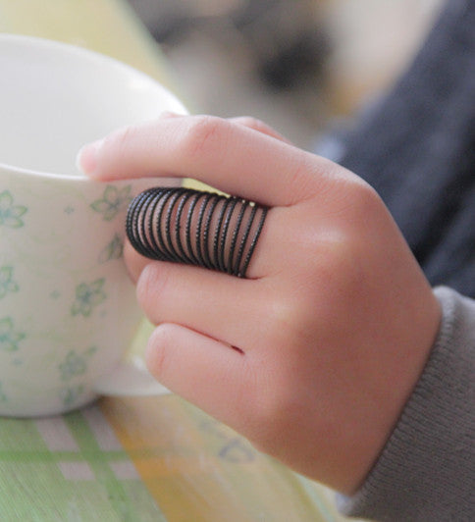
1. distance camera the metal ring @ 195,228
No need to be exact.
31 centimeters
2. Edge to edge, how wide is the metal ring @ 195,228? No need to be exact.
2 centimeters
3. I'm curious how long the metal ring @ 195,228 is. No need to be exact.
4 centimeters
